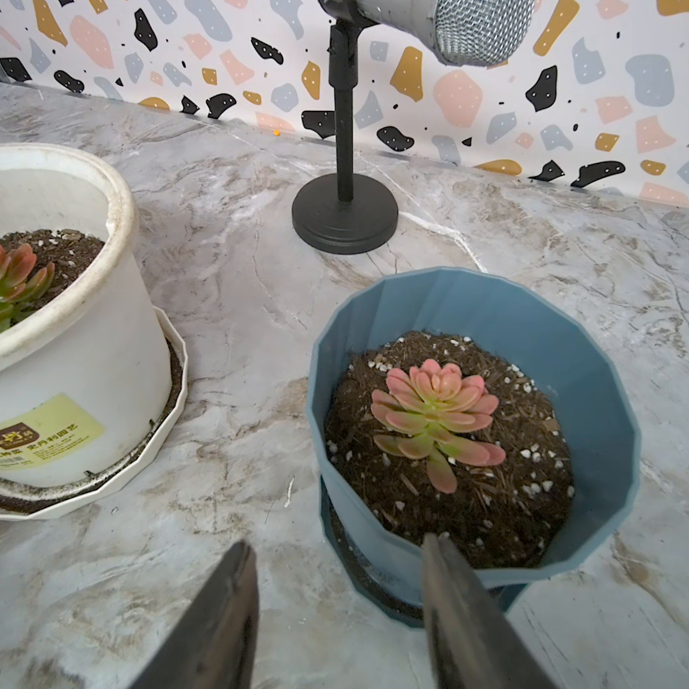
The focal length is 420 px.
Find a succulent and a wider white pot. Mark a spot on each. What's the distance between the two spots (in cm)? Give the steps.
Succulent: at (434, 416), depth ≈ 19.9 cm
Wider white pot: at (15, 391), depth ≈ 19.2 cm
Gap across the image ≈ 19.5 cm
Depth gap = 19.9 - 19.2 = 0.7 cm
Distance = √(gap across the image² + depth gap²) = √(19.5² + 0.7²) = 19.5 cm
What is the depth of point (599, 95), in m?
0.448
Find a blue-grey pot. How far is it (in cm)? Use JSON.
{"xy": [593, 416], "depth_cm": 19.3}
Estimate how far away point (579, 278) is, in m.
0.396
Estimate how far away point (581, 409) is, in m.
0.202
